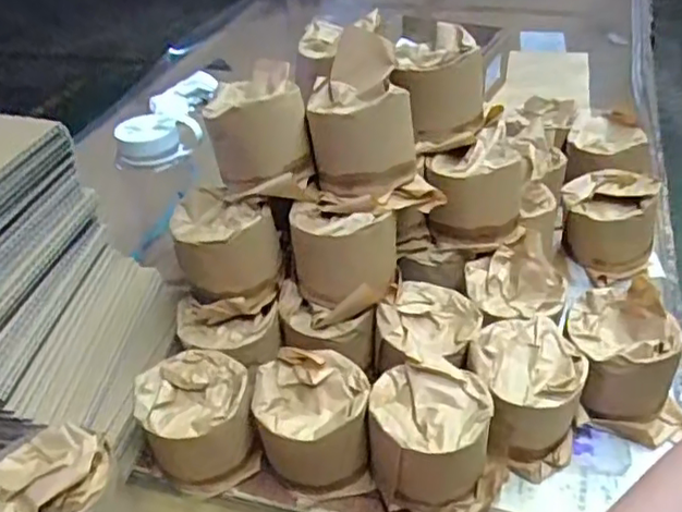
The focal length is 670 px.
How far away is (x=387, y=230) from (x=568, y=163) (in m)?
0.34

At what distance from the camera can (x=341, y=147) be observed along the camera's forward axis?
0.64m

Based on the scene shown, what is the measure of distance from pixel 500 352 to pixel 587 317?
0.317 feet

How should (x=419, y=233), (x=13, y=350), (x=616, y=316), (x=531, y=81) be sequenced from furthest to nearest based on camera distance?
(x=531, y=81) → (x=419, y=233) → (x=616, y=316) → (x=13, y=350)

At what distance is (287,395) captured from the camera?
56.4cm

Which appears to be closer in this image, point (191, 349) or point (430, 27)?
point (191, 349)

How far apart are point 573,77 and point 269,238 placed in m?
0.87

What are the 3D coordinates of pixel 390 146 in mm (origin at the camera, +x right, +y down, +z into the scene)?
(47, -103, 635)

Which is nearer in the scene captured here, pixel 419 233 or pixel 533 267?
pixel 533 267

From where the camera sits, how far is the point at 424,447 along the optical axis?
20.02 inches

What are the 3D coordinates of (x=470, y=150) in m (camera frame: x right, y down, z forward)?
(0.132, -0.108, 0.688)

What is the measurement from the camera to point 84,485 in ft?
1.56

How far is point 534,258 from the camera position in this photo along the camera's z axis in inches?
24.97

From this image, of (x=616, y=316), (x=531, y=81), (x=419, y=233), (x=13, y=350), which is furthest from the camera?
(x=531, y=81)

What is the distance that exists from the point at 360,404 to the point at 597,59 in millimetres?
1036

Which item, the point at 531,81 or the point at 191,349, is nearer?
the point at 191,349

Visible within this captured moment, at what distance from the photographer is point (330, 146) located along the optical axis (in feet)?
2.09

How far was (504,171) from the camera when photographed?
655 mm

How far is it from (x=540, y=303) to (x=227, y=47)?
46.42 inches

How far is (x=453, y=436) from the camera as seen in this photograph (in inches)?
20.00

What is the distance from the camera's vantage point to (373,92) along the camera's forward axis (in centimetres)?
60.0

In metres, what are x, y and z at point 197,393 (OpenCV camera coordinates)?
(-0.122, 0.117, 0.573)

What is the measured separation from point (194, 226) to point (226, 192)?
0.164 ft
